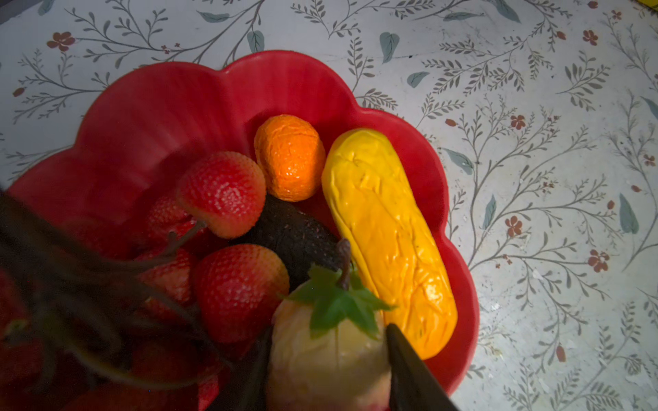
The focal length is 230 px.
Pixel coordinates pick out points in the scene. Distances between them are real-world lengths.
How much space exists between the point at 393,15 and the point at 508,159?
16.2 cm

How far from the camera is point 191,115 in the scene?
15.1 cm

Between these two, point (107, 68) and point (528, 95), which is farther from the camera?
point (528, 95)

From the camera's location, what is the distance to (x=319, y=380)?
6.9 cm

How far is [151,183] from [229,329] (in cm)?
11.7

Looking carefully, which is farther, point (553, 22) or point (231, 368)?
point (553, 22)

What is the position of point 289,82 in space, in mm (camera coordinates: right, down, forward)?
(-26, -76, 152)

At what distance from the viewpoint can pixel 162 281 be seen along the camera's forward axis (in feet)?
0.309

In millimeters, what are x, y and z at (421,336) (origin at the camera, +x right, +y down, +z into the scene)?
(44, 59, 111)

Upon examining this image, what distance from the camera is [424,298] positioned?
11.2cm

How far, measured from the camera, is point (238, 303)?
0.091 m

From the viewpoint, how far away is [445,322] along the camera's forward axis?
0.114 metres

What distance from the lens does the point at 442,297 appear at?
11.4cm

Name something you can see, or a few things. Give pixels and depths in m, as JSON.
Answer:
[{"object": "yellow-orange elongated fruit", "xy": [388, 241], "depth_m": 0.115}, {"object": "red flower-shaped fruit bowl", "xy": [213, 88], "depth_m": 0.145}, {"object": "dark avocado", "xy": [295, 235], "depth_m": 0.130}, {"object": "green leafy cap", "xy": [337, 306], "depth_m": 0.079}]

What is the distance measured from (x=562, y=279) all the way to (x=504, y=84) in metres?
0.165

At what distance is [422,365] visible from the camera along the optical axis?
0.233 feet

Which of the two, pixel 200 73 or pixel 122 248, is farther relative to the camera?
pixel 200 73

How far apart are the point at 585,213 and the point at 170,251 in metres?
0.305
